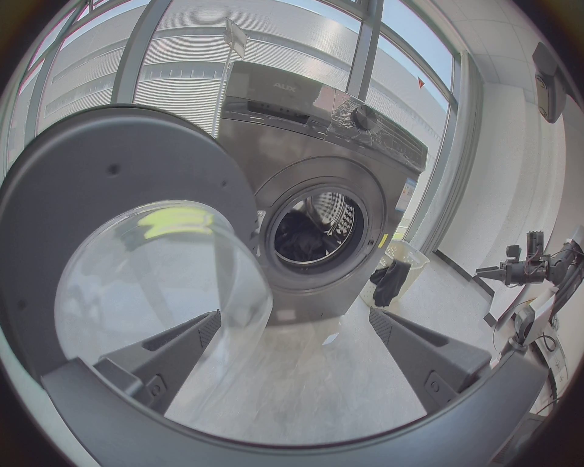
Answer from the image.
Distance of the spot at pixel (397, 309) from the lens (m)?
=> 0.847 metres
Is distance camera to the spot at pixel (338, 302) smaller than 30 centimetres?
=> no
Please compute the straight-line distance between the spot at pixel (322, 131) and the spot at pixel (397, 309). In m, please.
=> 1.099 metres
